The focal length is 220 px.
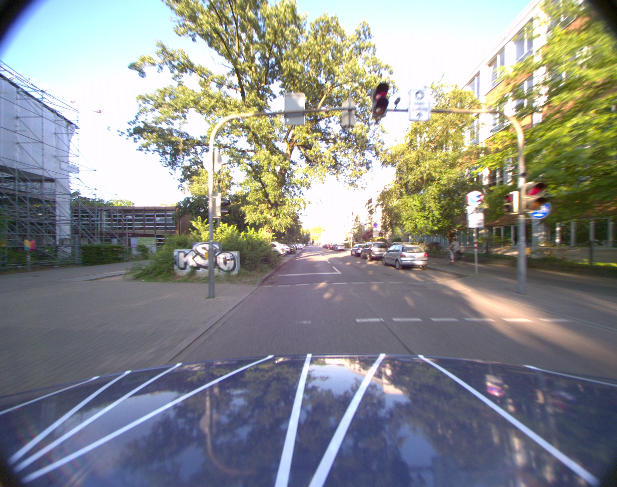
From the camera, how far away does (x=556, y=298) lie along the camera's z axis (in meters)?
7.00

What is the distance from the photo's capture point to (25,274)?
1073 centimetres

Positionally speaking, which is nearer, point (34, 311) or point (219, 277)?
point (34, 311)

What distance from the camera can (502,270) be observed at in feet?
41.2

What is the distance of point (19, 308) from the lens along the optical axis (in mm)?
5407

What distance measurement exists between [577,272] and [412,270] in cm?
745

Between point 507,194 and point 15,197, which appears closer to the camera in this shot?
point 507,194

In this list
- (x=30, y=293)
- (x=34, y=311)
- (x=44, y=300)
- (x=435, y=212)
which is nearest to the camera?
(x=34, y=311)

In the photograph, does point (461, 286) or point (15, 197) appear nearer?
point (461, 286)

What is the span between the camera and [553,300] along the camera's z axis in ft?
22.4

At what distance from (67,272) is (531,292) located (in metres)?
21.4

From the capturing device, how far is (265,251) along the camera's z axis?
12.2m

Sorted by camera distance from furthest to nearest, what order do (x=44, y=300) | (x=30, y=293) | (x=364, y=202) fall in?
(x=364, y=202) > (x=30, y=293) > (x=44, y=300)

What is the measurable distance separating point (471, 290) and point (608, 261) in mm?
9556

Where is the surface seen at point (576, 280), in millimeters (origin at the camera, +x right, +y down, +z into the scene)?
(11191, 1459, 9099)

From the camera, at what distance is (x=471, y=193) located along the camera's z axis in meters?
15.0

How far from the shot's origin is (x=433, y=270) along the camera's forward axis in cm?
1484

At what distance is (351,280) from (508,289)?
245 inches

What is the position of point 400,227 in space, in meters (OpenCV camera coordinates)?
(8.36, -1.69, 19.95)

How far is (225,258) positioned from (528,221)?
10103 millimetres

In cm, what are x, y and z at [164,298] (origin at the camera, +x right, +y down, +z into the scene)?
(-449, 162, 670)

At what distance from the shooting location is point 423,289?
29.5 ft

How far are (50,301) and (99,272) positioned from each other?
255 inches
